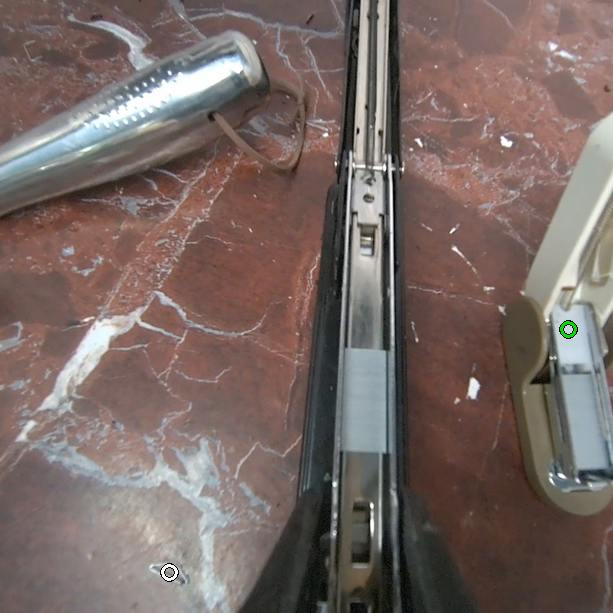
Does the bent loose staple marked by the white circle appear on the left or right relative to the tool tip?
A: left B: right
A
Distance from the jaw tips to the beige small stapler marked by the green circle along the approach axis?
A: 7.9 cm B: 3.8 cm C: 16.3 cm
B
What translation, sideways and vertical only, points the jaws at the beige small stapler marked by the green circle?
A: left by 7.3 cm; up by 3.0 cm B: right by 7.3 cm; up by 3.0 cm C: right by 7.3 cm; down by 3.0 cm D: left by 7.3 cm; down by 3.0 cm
B
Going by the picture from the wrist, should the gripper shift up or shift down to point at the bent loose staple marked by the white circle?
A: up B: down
B
